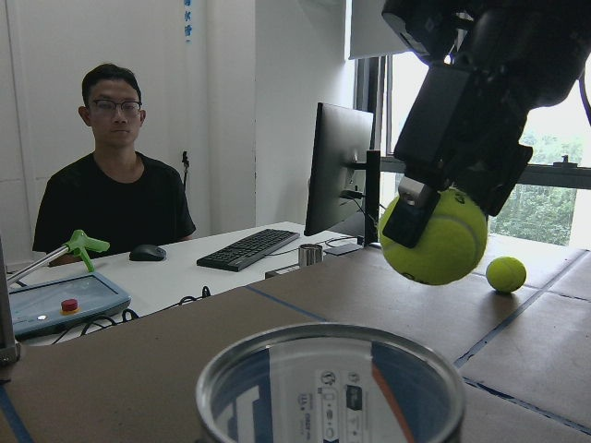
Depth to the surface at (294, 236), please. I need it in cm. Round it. 153 centimetres
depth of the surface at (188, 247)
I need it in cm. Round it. 142 centimetres
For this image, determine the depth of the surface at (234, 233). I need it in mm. 1647 millimetres
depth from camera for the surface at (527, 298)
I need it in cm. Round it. 77 centimetres
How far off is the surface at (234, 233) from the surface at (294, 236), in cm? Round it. 26 centimetres
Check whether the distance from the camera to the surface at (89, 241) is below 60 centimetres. no
